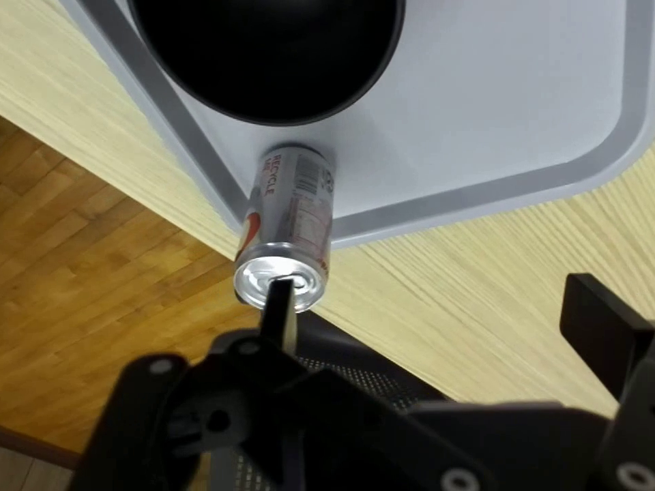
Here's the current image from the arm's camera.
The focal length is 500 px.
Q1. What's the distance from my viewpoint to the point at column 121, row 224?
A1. 57.2 in

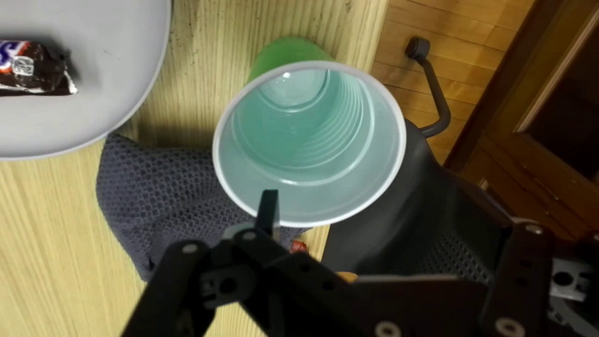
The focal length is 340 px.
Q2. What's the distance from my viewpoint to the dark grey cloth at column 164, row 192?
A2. 9.5 in

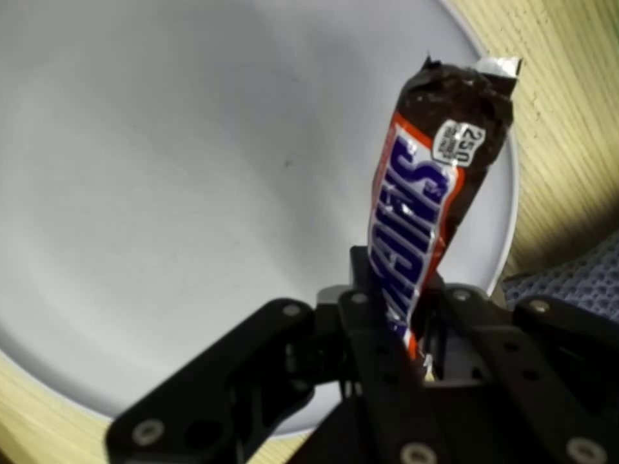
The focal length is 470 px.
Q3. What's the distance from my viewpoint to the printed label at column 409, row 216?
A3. 4.8 in

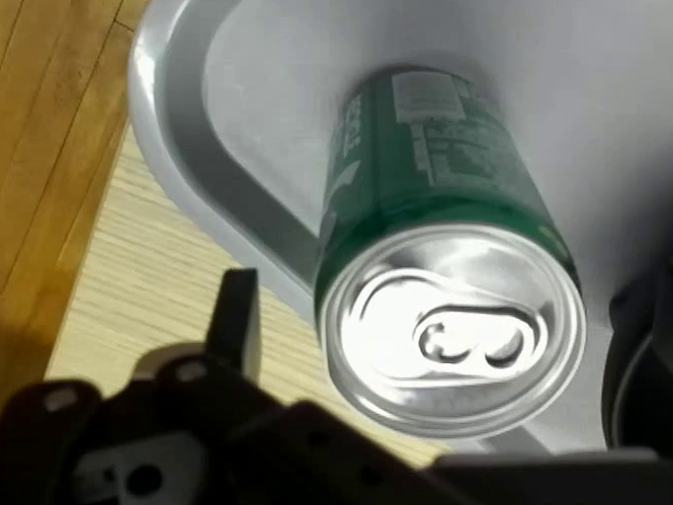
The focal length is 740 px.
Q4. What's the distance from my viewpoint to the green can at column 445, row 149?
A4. 6.5 in

